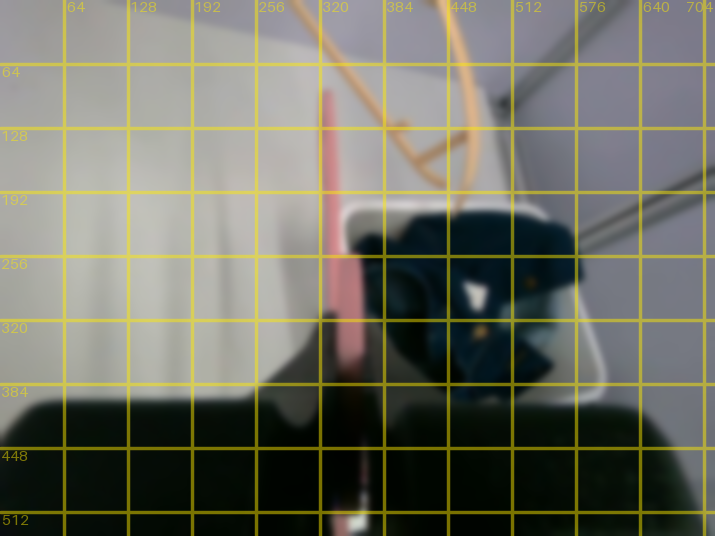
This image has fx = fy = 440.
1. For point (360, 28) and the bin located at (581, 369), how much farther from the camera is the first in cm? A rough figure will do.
21 centimetres
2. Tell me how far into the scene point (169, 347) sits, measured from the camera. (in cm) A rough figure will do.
52 centimetres
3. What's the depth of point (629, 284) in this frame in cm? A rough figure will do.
73 centimetres
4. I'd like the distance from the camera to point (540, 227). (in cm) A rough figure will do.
59 centimetres
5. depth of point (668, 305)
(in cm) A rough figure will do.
68 centimetres
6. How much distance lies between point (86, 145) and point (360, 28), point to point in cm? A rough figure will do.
50 centimetres
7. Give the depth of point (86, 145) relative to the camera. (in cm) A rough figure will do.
57 centimetres
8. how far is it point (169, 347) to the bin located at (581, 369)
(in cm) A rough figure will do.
53 centimetres
